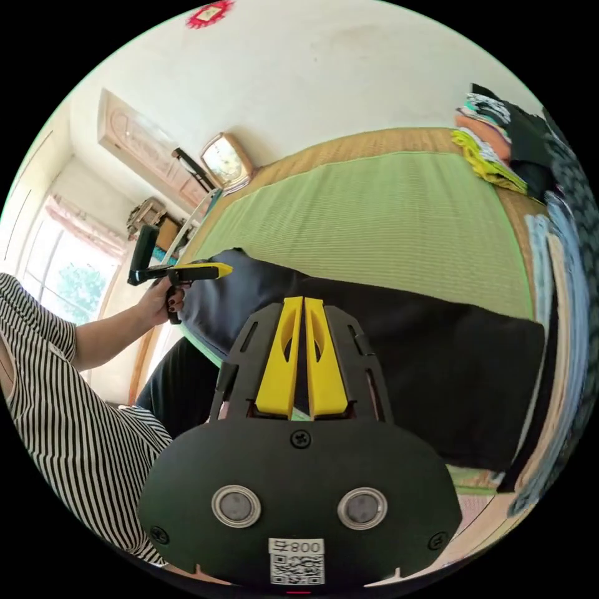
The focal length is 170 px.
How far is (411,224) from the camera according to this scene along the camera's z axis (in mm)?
266

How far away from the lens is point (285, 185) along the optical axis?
1.910 ft

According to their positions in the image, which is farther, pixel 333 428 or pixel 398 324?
pixel 398 324

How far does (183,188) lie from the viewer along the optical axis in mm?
1423

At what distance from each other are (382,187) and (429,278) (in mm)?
270

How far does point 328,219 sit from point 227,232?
1.647 ft

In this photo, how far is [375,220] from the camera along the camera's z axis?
31.1 cm

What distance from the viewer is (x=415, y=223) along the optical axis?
0.857 feet

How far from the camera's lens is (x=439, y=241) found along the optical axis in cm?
22.7

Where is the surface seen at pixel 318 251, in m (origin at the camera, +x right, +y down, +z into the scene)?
(0.036, -0.113, 0.357)

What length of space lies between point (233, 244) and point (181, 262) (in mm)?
584

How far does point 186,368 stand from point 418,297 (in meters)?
0.555

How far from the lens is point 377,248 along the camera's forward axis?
28.5 cm

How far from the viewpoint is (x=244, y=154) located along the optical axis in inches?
30.92

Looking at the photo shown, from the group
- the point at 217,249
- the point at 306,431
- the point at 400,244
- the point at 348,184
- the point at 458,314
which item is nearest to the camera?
the point at 306,431

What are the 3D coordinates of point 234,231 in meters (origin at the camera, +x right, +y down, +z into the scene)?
(-0.270, -0.300, 0.644)

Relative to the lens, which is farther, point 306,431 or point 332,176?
point 332,176

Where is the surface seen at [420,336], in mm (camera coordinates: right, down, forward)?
(155, 40, 194)

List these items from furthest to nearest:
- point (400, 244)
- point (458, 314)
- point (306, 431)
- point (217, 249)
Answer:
point (217, 249)
point (400, 244)
point (458, 314)
point (306, 431)

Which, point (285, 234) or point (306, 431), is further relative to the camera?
point (285, 234)

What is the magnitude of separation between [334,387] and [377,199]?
1.345 ft

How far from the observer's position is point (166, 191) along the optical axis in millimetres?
1441

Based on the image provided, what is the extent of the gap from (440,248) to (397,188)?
7.88 inches
